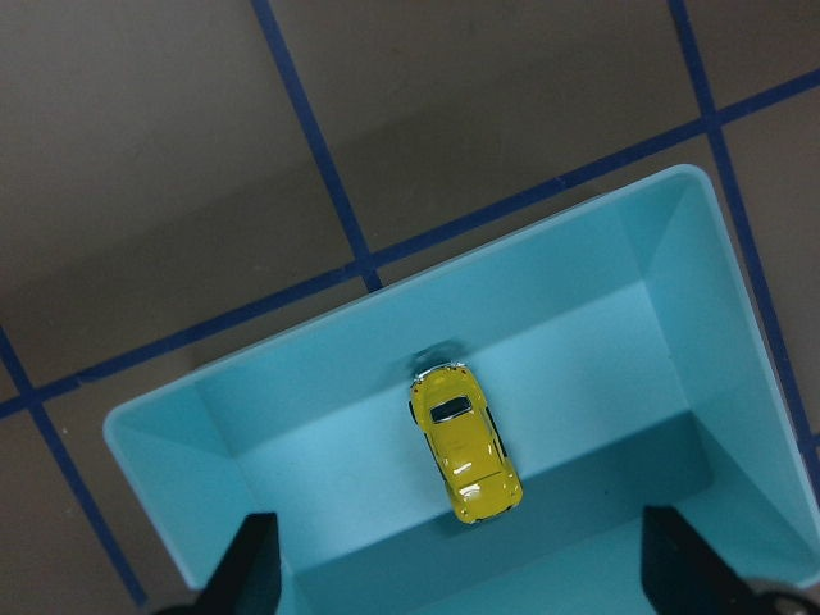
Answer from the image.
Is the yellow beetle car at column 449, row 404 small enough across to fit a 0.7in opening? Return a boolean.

False

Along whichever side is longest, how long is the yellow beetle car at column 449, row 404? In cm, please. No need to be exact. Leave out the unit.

10

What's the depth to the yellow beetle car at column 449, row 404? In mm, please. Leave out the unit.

359

